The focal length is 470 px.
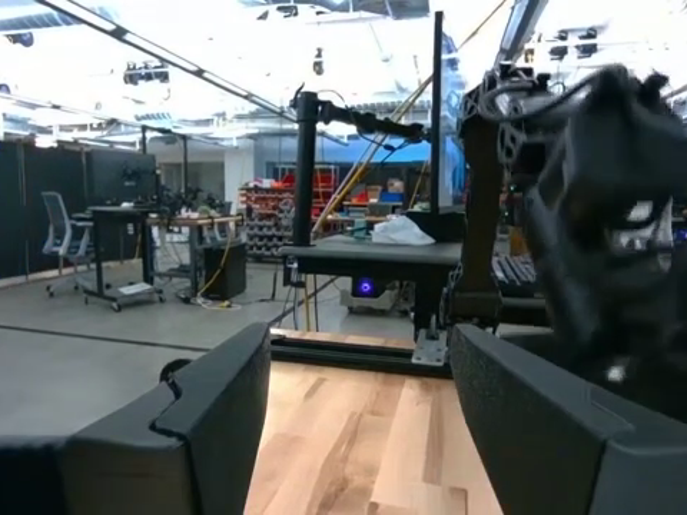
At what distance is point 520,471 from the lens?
3.08 inches

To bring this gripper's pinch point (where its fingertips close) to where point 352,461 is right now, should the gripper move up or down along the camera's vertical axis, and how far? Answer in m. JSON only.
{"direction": "down", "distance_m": 0.194}

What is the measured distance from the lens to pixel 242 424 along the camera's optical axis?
8.1 cm

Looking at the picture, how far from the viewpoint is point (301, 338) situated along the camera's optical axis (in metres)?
0.837

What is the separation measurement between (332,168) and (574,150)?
3.605 m

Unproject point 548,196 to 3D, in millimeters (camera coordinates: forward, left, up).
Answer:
(303, -131, 39)

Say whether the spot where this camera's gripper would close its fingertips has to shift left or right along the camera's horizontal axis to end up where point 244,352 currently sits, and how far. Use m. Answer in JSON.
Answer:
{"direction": "left", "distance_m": 0.023}

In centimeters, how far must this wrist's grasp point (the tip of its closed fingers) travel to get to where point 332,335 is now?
75.6

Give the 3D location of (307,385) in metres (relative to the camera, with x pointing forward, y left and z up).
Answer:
(0.667, 0.054, -0.185)

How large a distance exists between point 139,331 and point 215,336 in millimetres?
600

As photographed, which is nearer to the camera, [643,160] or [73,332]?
[643,160]

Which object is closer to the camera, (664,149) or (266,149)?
(664,149)

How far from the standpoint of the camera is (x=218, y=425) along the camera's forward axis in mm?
68

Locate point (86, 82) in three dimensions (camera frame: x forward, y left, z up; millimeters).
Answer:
(4680, 2683, 1828)

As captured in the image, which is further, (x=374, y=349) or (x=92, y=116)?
(x=92, y=116)

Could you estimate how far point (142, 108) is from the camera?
15.809 feet

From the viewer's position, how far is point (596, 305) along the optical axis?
289 mm

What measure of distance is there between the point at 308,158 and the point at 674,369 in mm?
824

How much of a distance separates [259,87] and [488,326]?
4.542 meters

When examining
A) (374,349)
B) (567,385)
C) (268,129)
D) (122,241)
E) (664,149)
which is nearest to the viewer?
(567,385)

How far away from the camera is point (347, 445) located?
0.515 metres

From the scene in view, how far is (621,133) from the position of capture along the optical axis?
25.1cm

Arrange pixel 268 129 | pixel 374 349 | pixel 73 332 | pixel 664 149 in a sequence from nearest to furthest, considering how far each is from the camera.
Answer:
pixel 664 149 → pixel 374 349 → pixel 73 332 → pixel 268 129

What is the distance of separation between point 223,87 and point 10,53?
2.080 m

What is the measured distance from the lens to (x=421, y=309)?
0.932 metres

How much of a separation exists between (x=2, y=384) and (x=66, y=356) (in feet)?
1.386

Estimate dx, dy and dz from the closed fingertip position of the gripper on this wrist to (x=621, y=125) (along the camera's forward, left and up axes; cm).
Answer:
(14.2, -14.2, 9.0)
